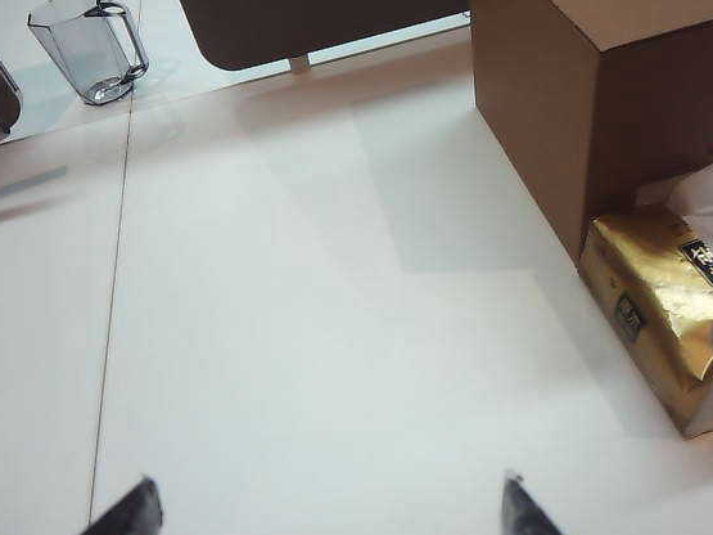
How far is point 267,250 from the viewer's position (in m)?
0.499

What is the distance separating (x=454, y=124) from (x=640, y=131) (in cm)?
25.6

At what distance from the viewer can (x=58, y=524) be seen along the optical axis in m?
0.366

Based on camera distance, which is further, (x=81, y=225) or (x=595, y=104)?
(x=81, y=225)

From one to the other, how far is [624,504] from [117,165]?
0.563 meters

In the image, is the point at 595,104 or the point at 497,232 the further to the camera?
the point at 497,232

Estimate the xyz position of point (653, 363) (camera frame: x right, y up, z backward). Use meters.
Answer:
(0.173, -0.056, -0.334)

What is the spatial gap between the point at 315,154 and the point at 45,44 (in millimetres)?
340

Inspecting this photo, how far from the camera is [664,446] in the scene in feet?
1.070

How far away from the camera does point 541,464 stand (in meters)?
0.333

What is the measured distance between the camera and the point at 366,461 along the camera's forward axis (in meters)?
0.355

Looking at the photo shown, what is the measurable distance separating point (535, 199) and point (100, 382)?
0.364 m

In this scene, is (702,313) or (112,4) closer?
(702,313)

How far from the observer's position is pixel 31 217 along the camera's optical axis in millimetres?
593

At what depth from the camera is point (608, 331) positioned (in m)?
0.384

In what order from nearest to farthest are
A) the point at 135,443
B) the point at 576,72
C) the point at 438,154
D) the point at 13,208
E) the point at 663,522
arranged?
the point at 663,522, the point at 576,72, the point at 135,443, the point at 438,154, the point at 13,208

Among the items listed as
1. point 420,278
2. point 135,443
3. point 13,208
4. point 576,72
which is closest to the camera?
point 576,72

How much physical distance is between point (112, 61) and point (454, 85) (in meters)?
0.398

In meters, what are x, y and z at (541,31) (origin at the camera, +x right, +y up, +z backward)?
(0.119, 0.151, -0.370)

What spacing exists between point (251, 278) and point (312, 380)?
0.385 ft

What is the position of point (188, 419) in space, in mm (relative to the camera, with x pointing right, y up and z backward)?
(-113, -103, -400)

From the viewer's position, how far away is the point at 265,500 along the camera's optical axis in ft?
1.151

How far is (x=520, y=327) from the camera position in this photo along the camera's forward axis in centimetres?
39.9
